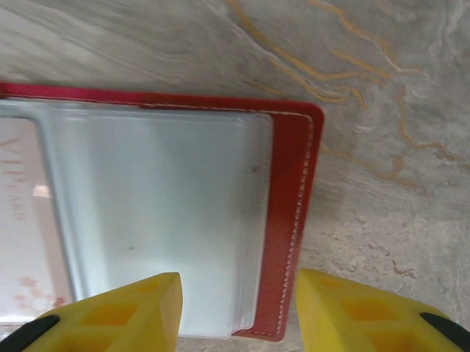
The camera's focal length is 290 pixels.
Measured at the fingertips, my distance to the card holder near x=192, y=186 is 36 millimetres.
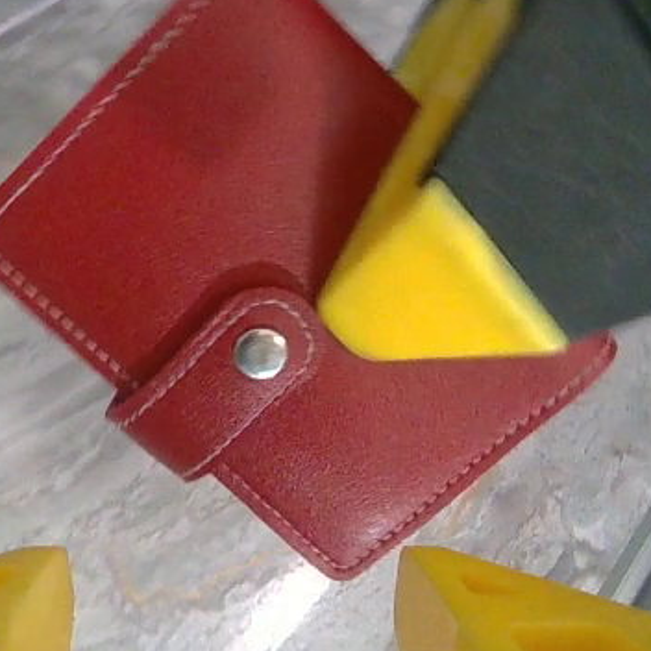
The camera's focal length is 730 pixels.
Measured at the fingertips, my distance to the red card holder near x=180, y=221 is 63 millimetres.
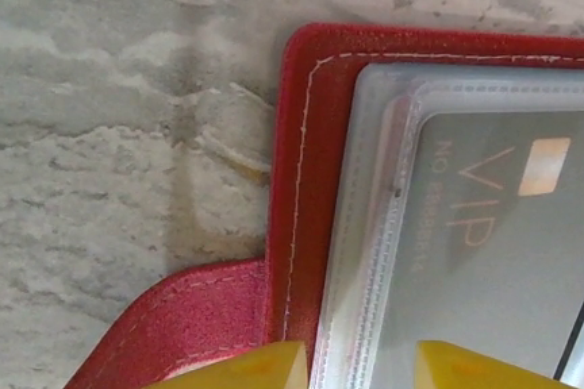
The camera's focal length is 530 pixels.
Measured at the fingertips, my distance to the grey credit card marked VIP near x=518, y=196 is 42 millimetres.
